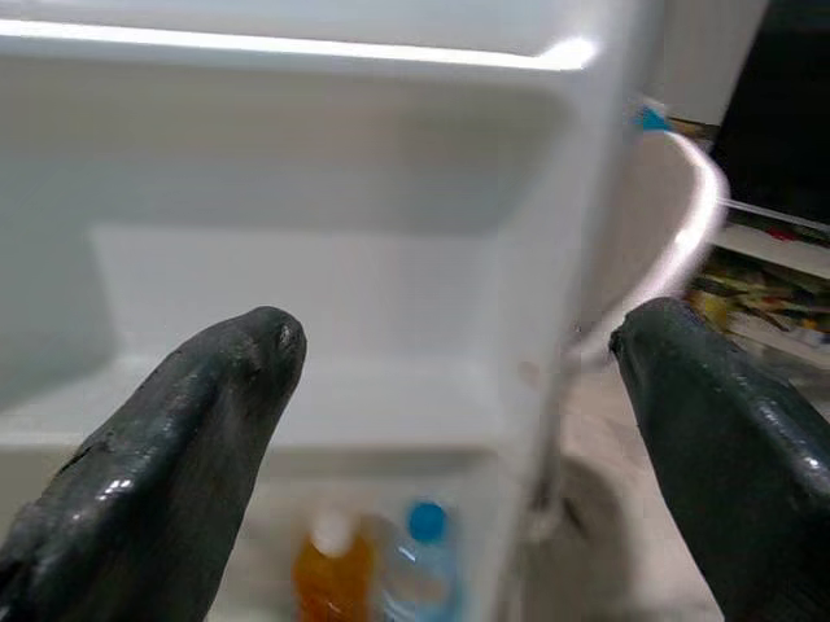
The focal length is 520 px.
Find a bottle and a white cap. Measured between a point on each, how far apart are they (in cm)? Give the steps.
Bottle: at (332, 573), depth: about 39.6 cm
White cap: at (332, 525), depth: about 39.8 cm
Gap across the image: about 3.6 cm
Depth gap = 39.8 - 39.6 = 0.2 cm
Distance = sqrt(gap across the image^2 + depth gap^2) = sqrt(3.6^2 + 0.2^2) = 3.6 cm
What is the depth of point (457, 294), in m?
0.315
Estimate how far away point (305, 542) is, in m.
0.406
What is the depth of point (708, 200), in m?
0.422
